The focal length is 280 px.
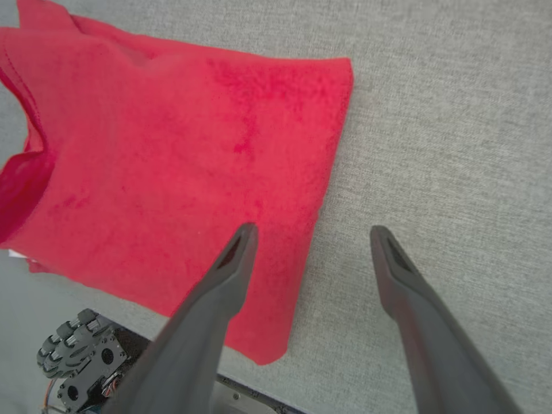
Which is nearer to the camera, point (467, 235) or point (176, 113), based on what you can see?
point (467, 235)

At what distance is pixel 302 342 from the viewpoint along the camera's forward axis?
161 mm

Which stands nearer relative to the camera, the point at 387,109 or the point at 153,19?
the point at 387,109

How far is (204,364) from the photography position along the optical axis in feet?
0.218

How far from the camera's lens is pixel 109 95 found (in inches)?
6.31

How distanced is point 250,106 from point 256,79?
13mm

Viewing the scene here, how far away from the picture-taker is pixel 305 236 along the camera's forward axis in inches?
5.60

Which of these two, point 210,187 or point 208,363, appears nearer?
point 208,363

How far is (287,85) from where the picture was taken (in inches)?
5.30

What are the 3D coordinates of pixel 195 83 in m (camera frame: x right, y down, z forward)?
(-0.041, -0.062, 0.146)

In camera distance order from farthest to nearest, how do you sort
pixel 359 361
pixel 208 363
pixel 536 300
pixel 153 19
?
pixel 153 19
pixel 359 361
pixel 536 300
pixel 208 363

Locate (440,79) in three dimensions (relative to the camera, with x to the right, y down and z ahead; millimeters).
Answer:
(81, -63, 130)

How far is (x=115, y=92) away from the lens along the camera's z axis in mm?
158

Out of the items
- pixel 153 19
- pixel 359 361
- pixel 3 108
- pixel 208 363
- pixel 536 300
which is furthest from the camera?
pixel 3 108

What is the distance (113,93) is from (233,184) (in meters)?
0.084

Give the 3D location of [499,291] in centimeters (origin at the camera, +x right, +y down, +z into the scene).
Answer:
(10.6, 4.0, 12.3)

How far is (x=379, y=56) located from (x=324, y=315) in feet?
0.463

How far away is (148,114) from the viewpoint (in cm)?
15.3

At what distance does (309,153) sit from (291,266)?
58 millimetres

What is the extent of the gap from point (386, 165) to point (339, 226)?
0.039 m

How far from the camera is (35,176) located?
0.580 ft

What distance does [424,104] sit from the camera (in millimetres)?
132

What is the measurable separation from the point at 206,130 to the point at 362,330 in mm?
133
